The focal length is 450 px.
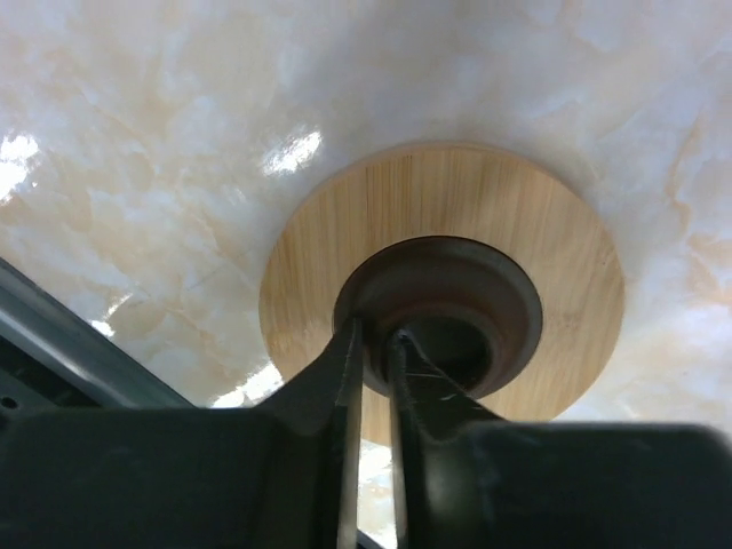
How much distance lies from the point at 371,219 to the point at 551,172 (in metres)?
0.057

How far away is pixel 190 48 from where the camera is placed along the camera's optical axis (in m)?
0.122

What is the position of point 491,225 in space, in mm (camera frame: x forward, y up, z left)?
(132, 15, -35)

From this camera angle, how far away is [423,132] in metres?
0.132

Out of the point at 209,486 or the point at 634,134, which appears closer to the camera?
the point at 209,486

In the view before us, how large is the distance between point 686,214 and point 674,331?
0.047 m

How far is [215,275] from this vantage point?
0.157 meters

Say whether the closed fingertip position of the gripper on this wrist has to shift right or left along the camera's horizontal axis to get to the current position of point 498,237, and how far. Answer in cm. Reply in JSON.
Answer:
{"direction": "right", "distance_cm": 3.7}

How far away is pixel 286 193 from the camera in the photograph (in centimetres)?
14.2

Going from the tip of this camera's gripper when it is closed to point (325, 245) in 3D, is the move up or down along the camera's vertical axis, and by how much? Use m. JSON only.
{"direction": "up", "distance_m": 0.028}

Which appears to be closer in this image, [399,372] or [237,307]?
[399,372]

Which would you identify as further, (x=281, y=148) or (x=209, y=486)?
(x=281, y=148)

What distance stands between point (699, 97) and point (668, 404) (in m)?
0.121

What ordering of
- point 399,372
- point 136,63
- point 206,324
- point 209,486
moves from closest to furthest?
1. point 209,486
2. point 399,372
3. point 136,63
4. point 206,324

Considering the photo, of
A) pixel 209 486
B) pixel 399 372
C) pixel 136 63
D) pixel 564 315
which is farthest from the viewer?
pixel 564 315

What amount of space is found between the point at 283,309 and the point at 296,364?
0.077ft

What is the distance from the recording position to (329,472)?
6.3 cm

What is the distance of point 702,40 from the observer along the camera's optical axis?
11.8 cm

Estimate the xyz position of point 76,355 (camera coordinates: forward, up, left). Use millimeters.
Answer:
(176, -32, 118)

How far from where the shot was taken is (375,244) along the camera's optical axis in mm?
135

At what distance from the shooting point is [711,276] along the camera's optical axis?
0.499 ft

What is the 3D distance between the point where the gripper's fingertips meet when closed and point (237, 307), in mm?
53

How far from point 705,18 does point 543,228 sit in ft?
0.217

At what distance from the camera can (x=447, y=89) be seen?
126 millimetres

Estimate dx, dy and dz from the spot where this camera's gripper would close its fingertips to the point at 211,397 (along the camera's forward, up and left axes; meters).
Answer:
(0.037, -0.032, 0.068)

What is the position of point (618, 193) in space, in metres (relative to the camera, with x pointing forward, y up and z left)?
(0.139, 0.025, -0.077)

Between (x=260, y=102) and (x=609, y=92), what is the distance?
0.326 feet
